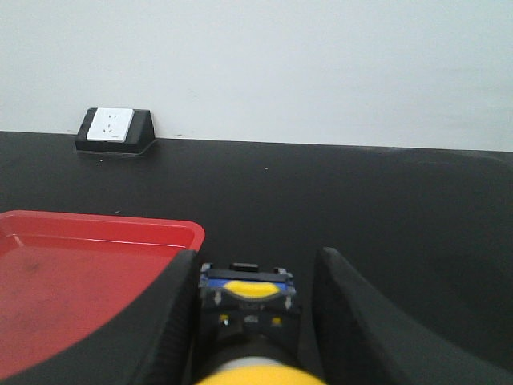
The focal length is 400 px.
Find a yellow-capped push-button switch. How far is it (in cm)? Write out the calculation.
Position in the image: (246, 289)
Edges: (223, 287), (278, 291)
Size in pixels = sqrt((278 - 223)^2 + (291 - 287)^2) = 55 px
Real size ≈ 1.3 cm
Distance from the camera = focal length * real size / size in pixels = 400 * 1.3 / 55 = 9.5 cm
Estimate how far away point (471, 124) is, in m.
0.793
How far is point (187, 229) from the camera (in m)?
0.550
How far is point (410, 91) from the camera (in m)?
0.778
